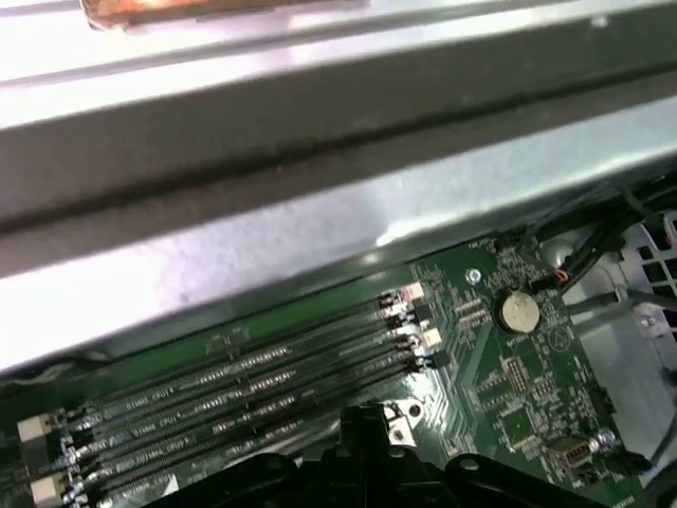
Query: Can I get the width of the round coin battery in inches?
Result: 0.9 inches
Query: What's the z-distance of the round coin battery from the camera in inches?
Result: 7.9 inches
